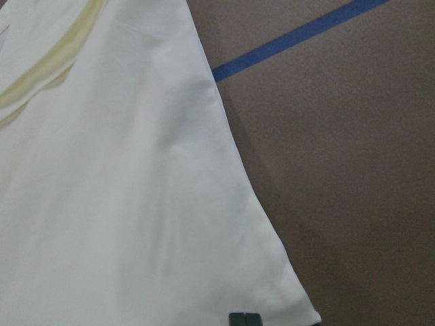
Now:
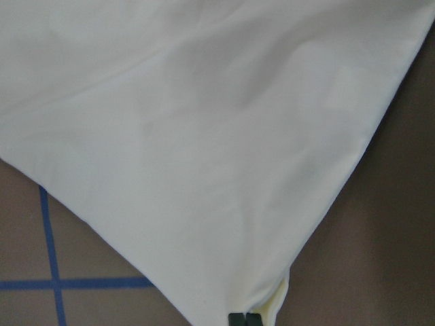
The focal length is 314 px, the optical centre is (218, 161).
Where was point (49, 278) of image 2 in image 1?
out of view
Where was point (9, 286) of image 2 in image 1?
out of view
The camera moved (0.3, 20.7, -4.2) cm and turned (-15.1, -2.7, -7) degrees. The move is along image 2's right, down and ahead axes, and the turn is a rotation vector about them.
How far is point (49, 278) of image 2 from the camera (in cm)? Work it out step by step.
Same point in image 1: out of view, so can't triangulate
Estimated depth ≈ 31.0 cm
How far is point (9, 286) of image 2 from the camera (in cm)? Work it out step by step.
Same point in image 1: out of view, so can't triangulate
Estimated depth ≈ 33.2 cm
